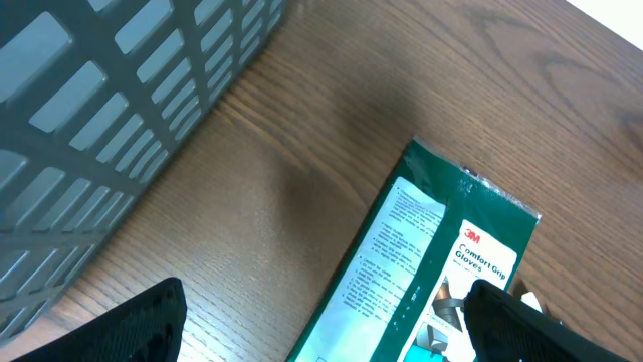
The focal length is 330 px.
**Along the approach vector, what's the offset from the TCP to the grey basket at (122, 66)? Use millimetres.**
54

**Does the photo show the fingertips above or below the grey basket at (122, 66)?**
below

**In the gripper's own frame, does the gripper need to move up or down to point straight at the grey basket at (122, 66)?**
up

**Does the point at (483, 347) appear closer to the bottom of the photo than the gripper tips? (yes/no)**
yes

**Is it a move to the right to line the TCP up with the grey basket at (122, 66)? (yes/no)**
no

